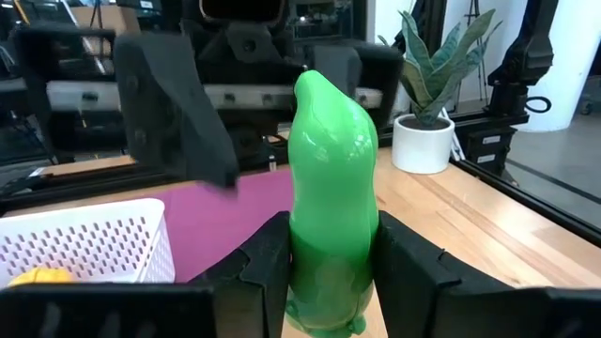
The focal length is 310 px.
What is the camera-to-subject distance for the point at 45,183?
50.4 cm

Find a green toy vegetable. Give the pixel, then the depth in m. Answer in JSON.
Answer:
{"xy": [331, 178], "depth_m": 0.080}

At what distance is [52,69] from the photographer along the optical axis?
125mm

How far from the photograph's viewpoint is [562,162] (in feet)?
7.512

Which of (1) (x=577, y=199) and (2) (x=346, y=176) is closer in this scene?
(2) (x=346, y=176)

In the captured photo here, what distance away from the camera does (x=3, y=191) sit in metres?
0.479

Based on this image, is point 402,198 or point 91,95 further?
point 402,198

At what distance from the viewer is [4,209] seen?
1.484 feet

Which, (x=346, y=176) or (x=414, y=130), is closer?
(x=346, y=176)

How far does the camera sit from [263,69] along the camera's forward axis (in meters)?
0.159

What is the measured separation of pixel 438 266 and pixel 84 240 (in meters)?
0.337

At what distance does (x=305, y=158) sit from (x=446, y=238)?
1.067 ft

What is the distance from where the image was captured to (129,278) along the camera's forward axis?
313 mm

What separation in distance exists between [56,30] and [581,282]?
1.410 feet

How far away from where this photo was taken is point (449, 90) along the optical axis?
0.431m

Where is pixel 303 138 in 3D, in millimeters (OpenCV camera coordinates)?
(0, -9, 81)

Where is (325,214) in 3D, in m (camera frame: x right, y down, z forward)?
(0.006, 0.012, 0.084)

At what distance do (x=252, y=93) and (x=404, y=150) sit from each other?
0.387 meters
